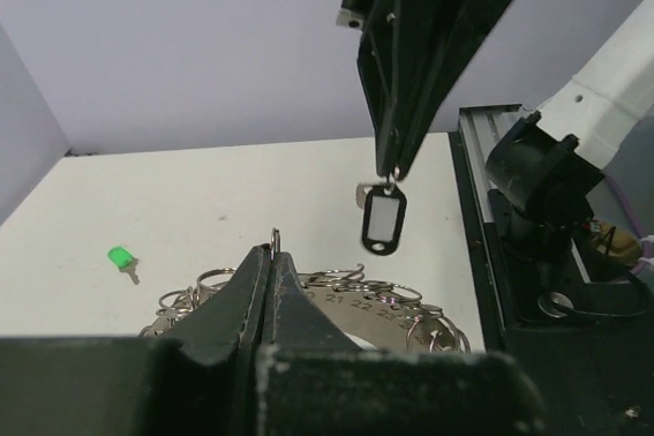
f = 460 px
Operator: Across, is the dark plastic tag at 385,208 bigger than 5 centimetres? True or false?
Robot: false
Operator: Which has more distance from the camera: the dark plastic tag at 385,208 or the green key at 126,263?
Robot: the green key
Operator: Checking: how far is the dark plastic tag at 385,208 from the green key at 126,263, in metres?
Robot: 0.446 metres
